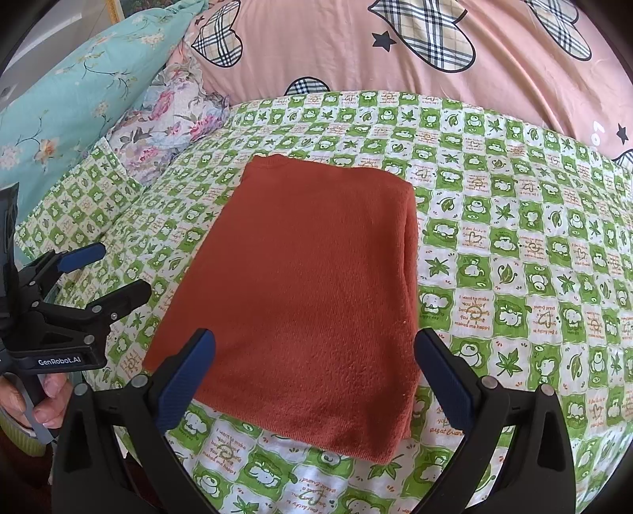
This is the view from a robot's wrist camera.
Question: does the camera sit more than 300 mm from the folded garment located at (313, 285)
Answer in JSON.
Answer: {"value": false}

Question: Distance of the surface at (399, 238) from camera < 400 mm? Answer in JSON.
Answer: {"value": true}

Question: How far is the sheet located at (514, 245) from me, looking through this camera in millimeters? Answer in JSON.
Answer: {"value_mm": 207}

Question: What depth does the camera see the surface at (448, 225) at in millimeters? Answer in JSON.
Answer: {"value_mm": 253}

Question: Find the depth of the surface at (118, 229). I need it in millimeters. Answer in JSON.
Answer: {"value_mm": 415}

Question: Based on this photo, what's the distance between the sheet located at (514, 245) and the surface at (411, 338) in millimeters? Answer in JSON.
Answer: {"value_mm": 184}

Question: what depth is the surface at (376, 315) at
I need it in millimeters. Answer in JSON.
Answer: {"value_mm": 173}

